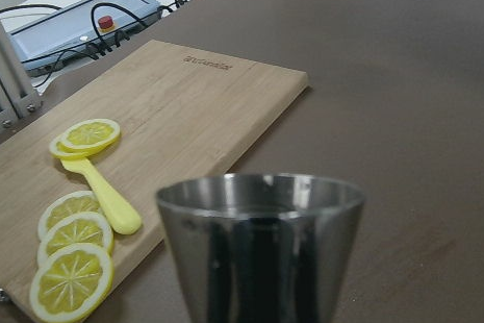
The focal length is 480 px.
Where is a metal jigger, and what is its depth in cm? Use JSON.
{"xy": [259, 244], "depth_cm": 9.1}
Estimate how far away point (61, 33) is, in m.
0.977
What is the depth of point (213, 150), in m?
0.433
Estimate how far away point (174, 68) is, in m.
0.570
